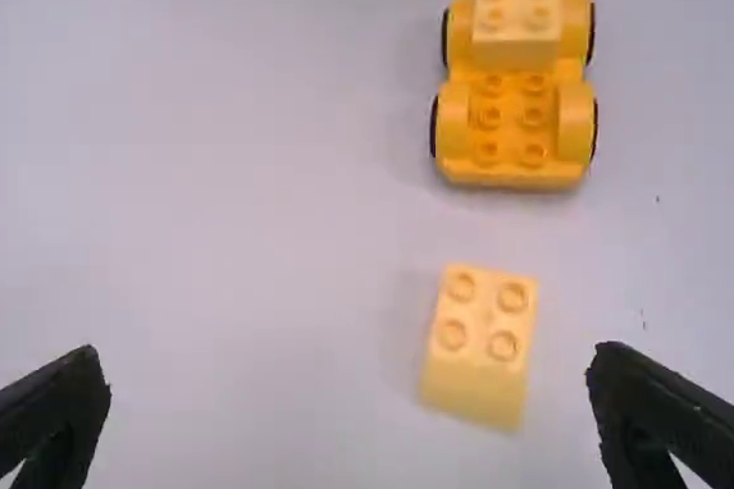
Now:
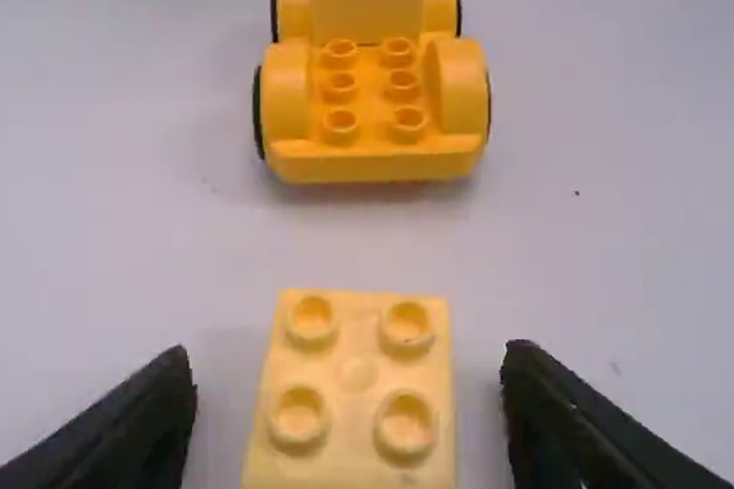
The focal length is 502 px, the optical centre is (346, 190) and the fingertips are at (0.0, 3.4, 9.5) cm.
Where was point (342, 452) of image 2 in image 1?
[473, 351]
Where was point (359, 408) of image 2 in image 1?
[483, 334]
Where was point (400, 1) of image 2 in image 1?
[539, 49]
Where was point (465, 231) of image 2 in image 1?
[567, 221]
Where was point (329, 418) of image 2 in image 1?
[468, 336]
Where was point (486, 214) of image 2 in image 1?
[584, 210]
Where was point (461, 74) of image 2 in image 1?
[574, 123]
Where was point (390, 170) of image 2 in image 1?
[518, 182]
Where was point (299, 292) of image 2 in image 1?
[456, 270]
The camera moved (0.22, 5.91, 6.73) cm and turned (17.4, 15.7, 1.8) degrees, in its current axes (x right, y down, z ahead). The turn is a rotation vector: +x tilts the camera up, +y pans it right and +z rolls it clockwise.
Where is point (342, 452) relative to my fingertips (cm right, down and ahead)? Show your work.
Match in image 1: (473, 351)
Lens distortion: small
Corrected for the turn = (473, 351) rotated by (-17.4, -15.7, -1.8) degrees = (349, 532)
Shift in y = 532 - 452 = 80 px
Pixels from centre = 532 - 190 = 342 px
Depth = (focal length · move down - pixels from centre · move ahead) / shift = (502 · 5.91 - 342 · 6.73) / 80 = (2966.82 - 2301.66) / 80 = 665.16 / 80 = 8.3 cm
Right of the camera = (x - centre x) · depth / focal length = (342 - 346) · 8.3 / 502 = -0.1 cm
Down from the camera = (y - centre y) · depth / focal length = (452 - 190) · 8.3 / 502 = 4.3 cm
From the fingertips = (right, down, depth) - fingertips = (-0.1, 4.3, 8.3) - (0.0, 3.4, 9.5) = (-0.1, 0.9, -1.2) cm
Would the fingertips close on that exact spot? yes
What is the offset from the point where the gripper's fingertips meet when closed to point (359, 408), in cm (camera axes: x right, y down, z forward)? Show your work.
Match in image 1: (483, 334)
Lens distortion: small
Corrected for the turn = (483, 334) rotated by (-17.4, -15.7, -1.8) degrees = (358, 508)
Shift in y = 508 - 408 = 100 px
Pixels from centre = 508 - 190 = 318 px
Depth = (focal length · move down - pixels from centre · move ahead) / shift = (502 · 5.91 - 318 · 6.73) / 100 = (2966.82 - 2140.14) / 100 = 826.68 / 100 = 8.3 cm
Right of the camera = (x - centre x) · depth / focal length = (359 - 346) · 8.3 / 502 = 0.2 cm
Down from the camera = (y - centre y) · depth / focal length = (408 - 190) · 8.3 / 502 = 3.6 cm
From the fingertips = (right, down, depth) - fingertips = (0.2, 3.6, 8.3) - (0.0, 3.4, 9.5) = (0.2, 0.2, -1.2) cm
Would the fingertips close on that exact spot? yes
